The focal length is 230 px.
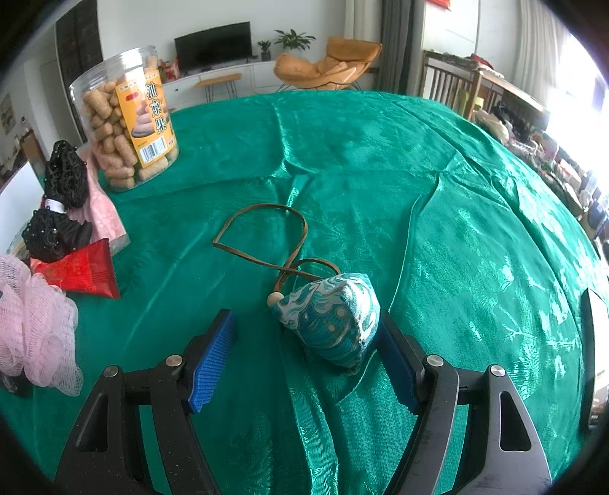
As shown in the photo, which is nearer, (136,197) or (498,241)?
(498,241)

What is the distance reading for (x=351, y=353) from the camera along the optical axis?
3.56 inches

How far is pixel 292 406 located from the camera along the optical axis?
0.09 m

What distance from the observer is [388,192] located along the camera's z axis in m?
0.19

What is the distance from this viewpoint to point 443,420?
4.3 centimetres

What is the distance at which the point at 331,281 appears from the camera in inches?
3.81

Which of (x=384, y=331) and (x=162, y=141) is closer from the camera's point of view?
(x=384, y=331)

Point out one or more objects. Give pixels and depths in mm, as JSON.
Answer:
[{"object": "teal patterned pouch", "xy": [333, 318], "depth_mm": 88}]

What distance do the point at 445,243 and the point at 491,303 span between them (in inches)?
2.33

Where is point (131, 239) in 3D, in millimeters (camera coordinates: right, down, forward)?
(-147, -10, 164)

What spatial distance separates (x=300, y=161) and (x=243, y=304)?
158mm

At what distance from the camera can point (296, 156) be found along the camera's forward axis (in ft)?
0.76

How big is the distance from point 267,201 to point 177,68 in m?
3.18

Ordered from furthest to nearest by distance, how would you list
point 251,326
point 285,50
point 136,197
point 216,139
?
point 285,50 → point 216,139 → point 136,197 → point 251,326

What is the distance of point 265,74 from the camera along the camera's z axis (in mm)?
2132

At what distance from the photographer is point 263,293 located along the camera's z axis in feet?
0.44

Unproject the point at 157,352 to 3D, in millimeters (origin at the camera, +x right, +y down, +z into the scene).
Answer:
(-84, 59, 108)

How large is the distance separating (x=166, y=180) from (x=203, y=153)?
0.06 meters
